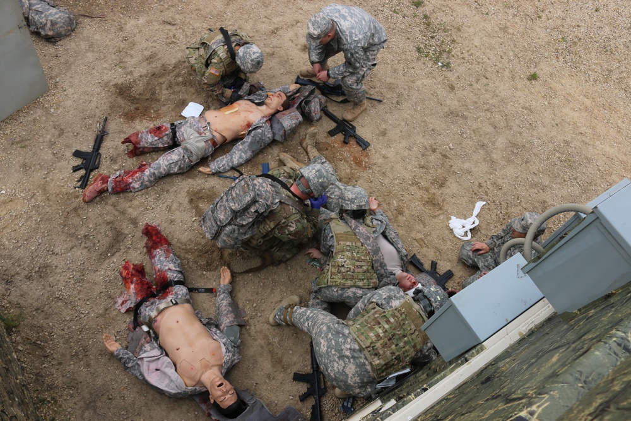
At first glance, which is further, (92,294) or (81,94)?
(81,94)

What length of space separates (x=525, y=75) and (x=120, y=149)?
6.46 metres

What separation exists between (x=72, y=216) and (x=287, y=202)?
2.73 meters

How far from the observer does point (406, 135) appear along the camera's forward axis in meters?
6.16

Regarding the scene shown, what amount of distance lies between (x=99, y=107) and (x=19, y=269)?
2450 millimetres

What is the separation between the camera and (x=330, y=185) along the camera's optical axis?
4949 mm

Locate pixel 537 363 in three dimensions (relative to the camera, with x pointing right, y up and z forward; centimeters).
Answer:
(114, -79, 214)

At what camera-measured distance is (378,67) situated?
678 centimetres

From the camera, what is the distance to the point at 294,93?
595cm

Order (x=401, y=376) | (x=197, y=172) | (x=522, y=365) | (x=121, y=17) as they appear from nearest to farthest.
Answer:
1. (x=522, y=365)
2. (x=401, y=376)
3. (x=197, y=172)
4. (x=121, y=17)

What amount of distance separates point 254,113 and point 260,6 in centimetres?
271

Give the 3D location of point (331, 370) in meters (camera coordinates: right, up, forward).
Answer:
(0.15, -1.45, 3.77)

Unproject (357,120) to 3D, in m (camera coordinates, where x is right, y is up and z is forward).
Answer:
(0.63, 1.34, 6.22)

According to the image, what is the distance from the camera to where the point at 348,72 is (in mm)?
5812

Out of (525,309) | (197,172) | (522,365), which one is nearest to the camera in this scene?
(522,365)

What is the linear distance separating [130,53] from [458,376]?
632cm

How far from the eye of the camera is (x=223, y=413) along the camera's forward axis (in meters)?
4.02

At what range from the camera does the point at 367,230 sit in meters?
4.81

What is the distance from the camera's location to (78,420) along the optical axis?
4.08 metres

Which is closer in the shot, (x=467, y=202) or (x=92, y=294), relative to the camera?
(x=92, y=294)

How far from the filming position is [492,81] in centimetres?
683

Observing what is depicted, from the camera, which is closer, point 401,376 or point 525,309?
point 525,309

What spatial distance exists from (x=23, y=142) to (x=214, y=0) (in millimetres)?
3818
